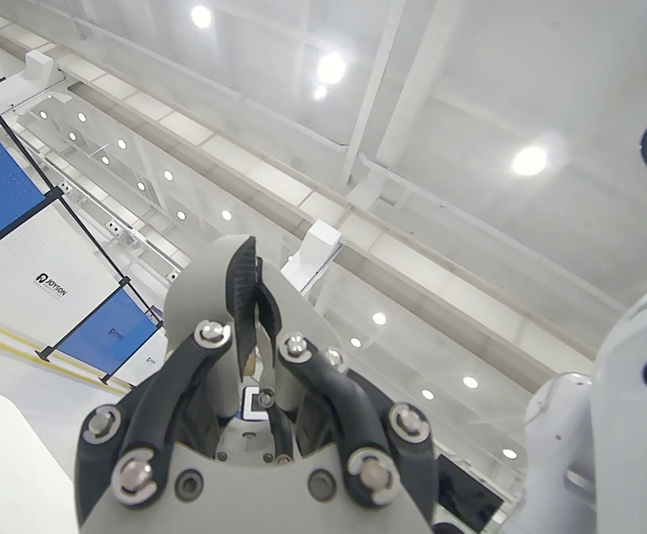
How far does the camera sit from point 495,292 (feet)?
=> Approx. 15.0 feet
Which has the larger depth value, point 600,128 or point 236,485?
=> Point 600,128
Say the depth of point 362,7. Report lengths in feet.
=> Approx. 10.3 feet
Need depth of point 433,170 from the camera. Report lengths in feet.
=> Approx. 13.7 feet
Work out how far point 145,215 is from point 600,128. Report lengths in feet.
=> Approx. 25.0 feet
